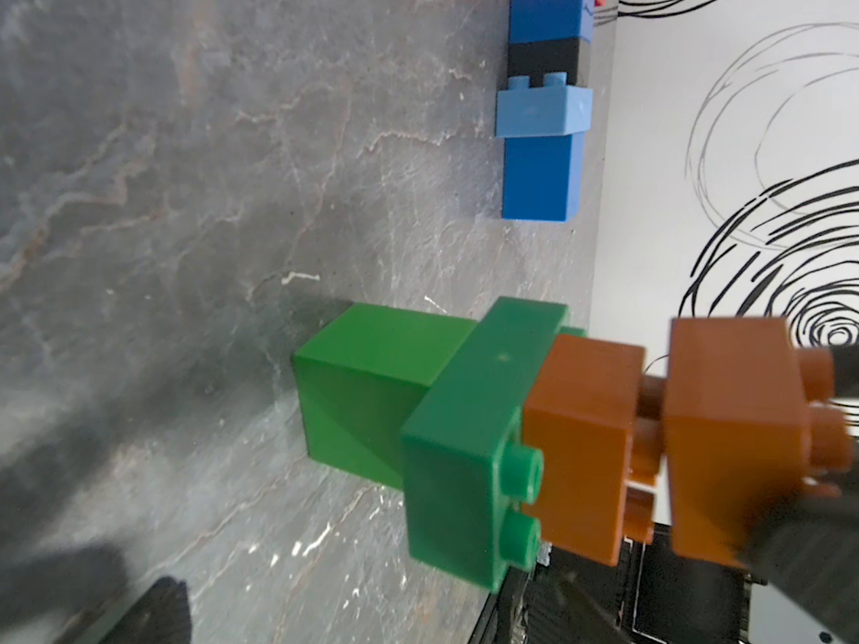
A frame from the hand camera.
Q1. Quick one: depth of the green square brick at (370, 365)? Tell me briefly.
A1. 5 inches, roughly.

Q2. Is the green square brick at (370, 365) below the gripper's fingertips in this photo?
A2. No.

